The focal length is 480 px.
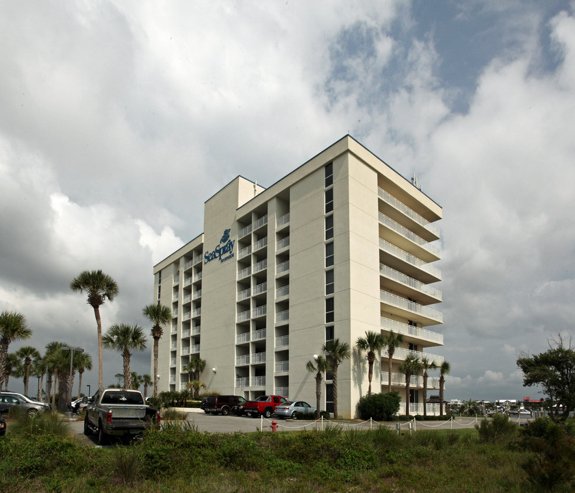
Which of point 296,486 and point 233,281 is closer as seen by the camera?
point 296,486

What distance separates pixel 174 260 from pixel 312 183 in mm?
34019

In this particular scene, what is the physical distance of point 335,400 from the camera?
36.1m

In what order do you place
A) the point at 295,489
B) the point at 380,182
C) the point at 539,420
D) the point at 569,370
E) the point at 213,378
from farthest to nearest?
the point at 213,378
the point at 380,182
the point at 569,370
the point at 539,420
the point at 295,489

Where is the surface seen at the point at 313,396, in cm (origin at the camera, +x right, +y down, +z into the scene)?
(213, 1208, 3850)

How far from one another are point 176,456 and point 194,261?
179ft

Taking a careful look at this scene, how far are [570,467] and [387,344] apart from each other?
96.0 feet

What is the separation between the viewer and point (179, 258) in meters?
69.7

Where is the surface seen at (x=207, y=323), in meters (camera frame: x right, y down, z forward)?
(-9.67, 9.26, 57.31)

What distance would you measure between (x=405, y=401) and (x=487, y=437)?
26.9 meters

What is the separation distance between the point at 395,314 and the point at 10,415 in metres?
35.0

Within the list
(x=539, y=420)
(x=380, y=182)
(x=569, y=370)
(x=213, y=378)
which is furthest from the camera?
(x=213, y=378)

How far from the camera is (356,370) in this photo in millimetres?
36844

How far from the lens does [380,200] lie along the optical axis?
145ft

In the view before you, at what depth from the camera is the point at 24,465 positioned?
10.4 m

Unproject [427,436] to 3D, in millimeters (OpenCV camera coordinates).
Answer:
(4753, 6450, 16188)

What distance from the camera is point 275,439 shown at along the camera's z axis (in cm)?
1438

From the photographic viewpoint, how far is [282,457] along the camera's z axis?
13.0 meters

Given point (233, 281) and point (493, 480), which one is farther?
point (233, 281)

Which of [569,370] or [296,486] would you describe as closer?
[296,486]

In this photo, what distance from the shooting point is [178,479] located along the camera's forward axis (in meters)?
10.3

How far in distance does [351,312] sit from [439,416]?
1512 cm

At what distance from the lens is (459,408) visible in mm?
64812
